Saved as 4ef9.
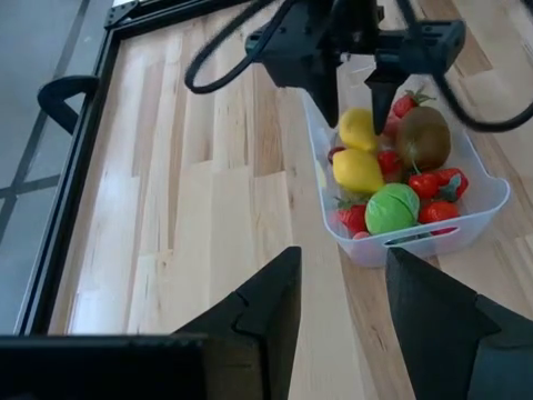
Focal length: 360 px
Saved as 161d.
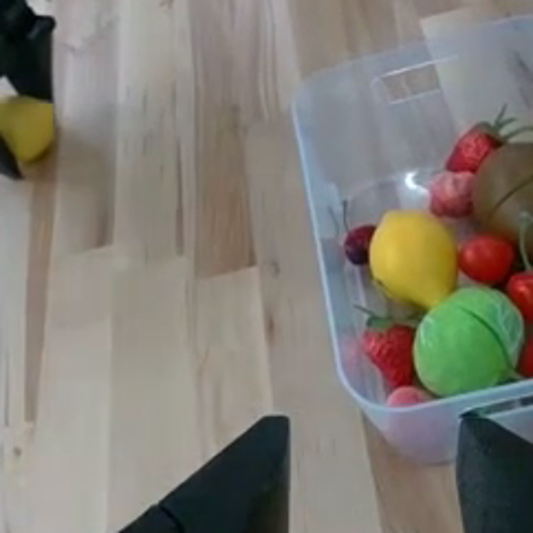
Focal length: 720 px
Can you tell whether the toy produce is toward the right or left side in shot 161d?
right
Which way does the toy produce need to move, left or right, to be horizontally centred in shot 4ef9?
left
